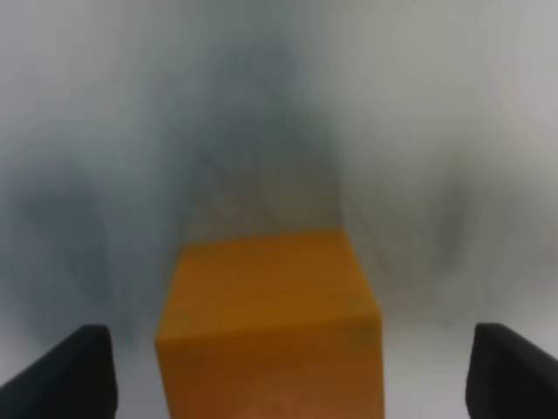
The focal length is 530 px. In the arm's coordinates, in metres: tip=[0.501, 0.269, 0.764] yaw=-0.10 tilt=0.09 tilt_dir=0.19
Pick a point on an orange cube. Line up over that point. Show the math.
Orange cube: pixel (271, 305)
Where the gripper would land: (298, 341)
Error right in the picture ≈ -0.007 m
Error up in the picture ≈ 0.015 m
Picture right, in the arm's axes = (cos(yaw), sin(yaw)) = (cos(-0.10), sin(-0.10)) = (0.995, -0.100)
Picture up, in the arm's axes = (-sin(yaw), cos(yaw)) = (0.100, 0.995)
Move = error right * picture right + error up * picture up = -0.007 * (0.995, -0.100) + 0.015 * (0.100, 0.995) = (-0.005, 0.016) m
Goal = tip + move = (0.501, 0.269) + (-0.005, 0.016) = (0.496, 0.285) m
Length of the move = sqrt((-0.005)^2 + 0.016^2) = 0.017 m
Lined up to begin with (within 0.02 m)? 0.017 < 0.02, so yes
